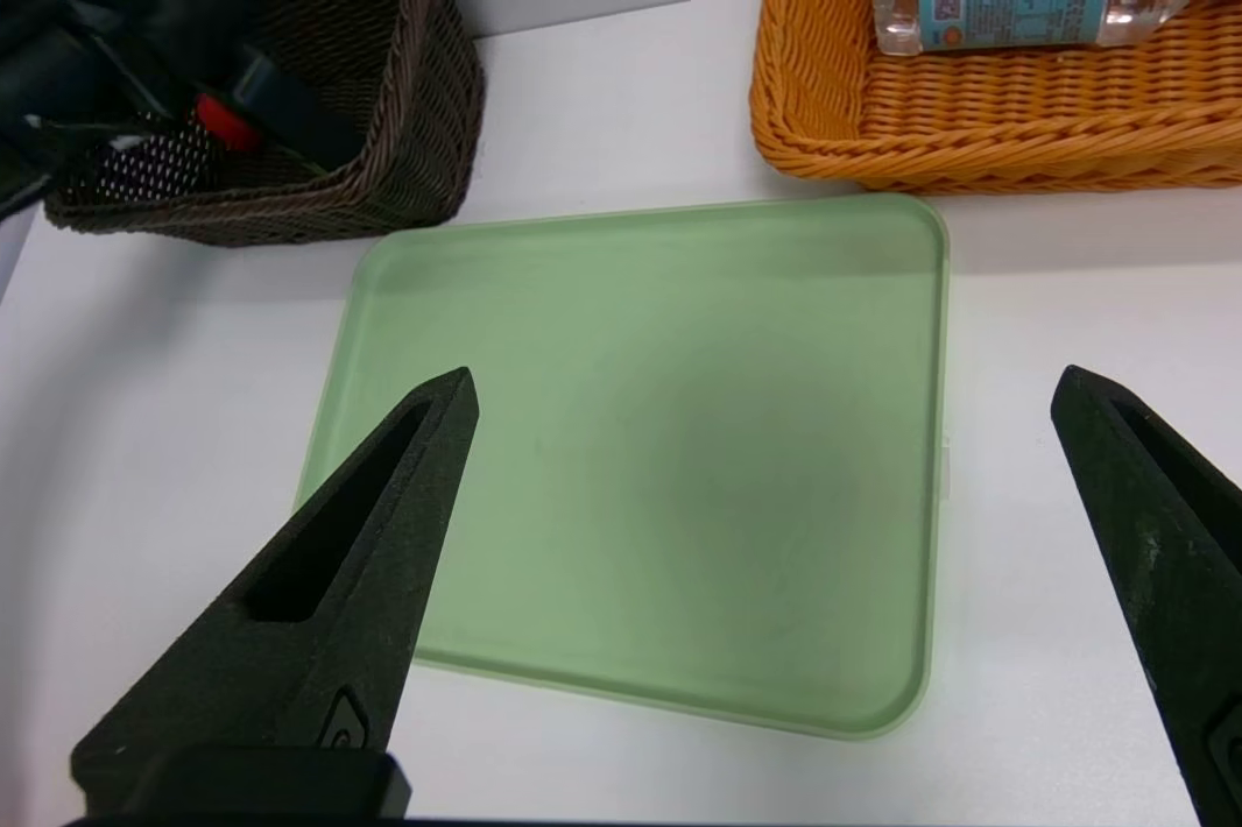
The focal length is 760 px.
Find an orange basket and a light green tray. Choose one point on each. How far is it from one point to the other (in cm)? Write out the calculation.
Orange basket: at (1009, 132), depth ≈ 30.1 cm
Light green tray: at (687, 566), depth ≈ 38.4 cm
Offset in the image plane ≈ 22.9 cm
Depth offset = 38.4 − 30.1 = 8.3 cm
Straight-line distance = √(offset in the image plane² + depth offset²) = √(22.9² + 8.3²) = 24.4 cm
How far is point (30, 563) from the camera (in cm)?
56.1
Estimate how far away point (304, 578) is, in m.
0.083
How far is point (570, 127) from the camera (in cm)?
50.1
